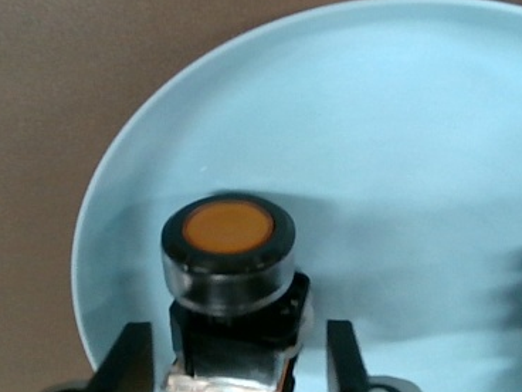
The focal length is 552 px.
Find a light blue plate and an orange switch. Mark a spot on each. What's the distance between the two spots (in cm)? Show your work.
Light blue plate: pixel (426, 152), depth ≈ 14.5 cm
Orange switch: pixel (227, 322), depth ≈ 14.4 cm
Offset across the image ≈ 6.9 cm
Depth offset = 14.5 - 14.4 = 0.1 cm
Straight-line distance = sqrt(offset across the image^2 + depth offset^2) = sqrt(6.9^2 + 0.1^2) = 6.9 cm
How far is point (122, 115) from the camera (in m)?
0.154
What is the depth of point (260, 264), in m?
0.132
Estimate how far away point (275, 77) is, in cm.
14.0
